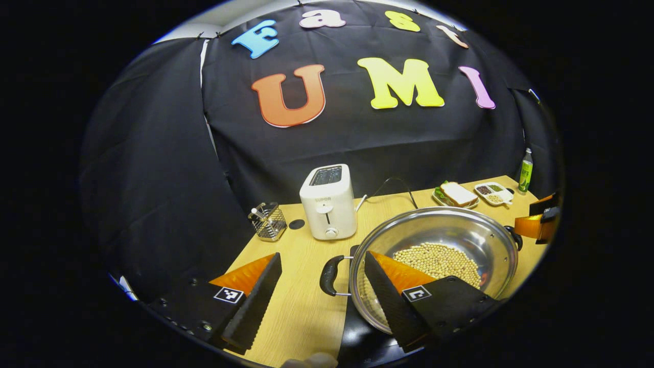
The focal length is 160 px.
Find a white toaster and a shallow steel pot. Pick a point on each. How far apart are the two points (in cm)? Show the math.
White toaster: pixel (325, 190), depth ≈ 34.2 cm
Shallow steel pot: pixel (452, 226), depth ≈ 23.0 cm
Gap across the image ≈ 25.2 cm
Depth gap = 34.2 − 23.0 = 11.2 cm
Distance = √(gap across the image² + depth gap²) = √(25.2² + 11.2²) = 27.6 cm
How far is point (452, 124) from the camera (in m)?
0.501
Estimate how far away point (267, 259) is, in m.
0.123
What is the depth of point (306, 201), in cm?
35.4
